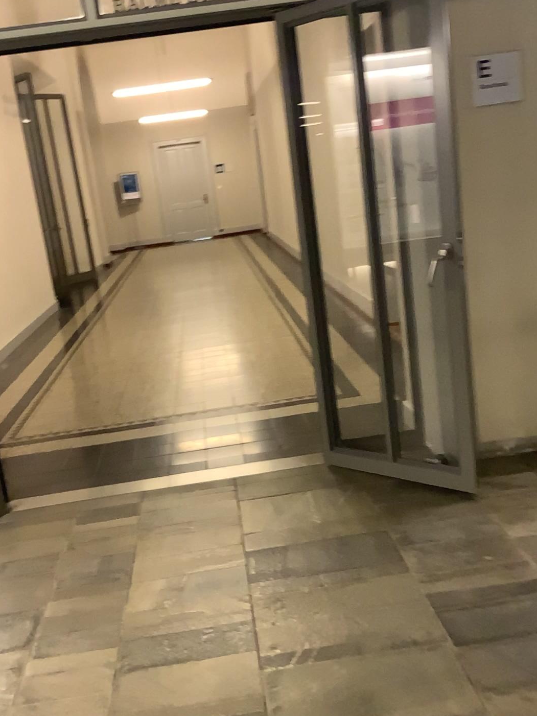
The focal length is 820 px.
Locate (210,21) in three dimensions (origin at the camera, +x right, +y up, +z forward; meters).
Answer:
(-0.27, 1.52, 3.70)

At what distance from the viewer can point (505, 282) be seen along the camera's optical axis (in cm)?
380

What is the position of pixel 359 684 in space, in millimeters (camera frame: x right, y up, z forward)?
(260, -935, 2349)

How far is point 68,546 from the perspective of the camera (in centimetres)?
349

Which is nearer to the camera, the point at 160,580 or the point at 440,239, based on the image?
the point at 160,580

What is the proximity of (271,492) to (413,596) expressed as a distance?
3.75 feet

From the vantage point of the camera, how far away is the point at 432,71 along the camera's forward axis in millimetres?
3509

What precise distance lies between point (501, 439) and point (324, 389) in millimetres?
876

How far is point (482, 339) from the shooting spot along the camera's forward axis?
385cm

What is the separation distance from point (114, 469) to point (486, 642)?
2.41 meters

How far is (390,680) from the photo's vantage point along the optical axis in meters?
2.35

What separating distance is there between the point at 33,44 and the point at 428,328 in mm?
2146

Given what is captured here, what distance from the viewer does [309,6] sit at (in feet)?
11.9

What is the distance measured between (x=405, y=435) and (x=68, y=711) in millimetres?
1985

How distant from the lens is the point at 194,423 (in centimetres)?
487

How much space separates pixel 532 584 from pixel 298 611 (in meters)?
0.79

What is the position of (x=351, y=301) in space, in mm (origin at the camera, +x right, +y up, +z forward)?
(469, 319, 4621)

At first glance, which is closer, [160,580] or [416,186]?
[160,580]

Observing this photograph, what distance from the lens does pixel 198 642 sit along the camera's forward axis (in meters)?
2.65

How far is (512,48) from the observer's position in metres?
3.59
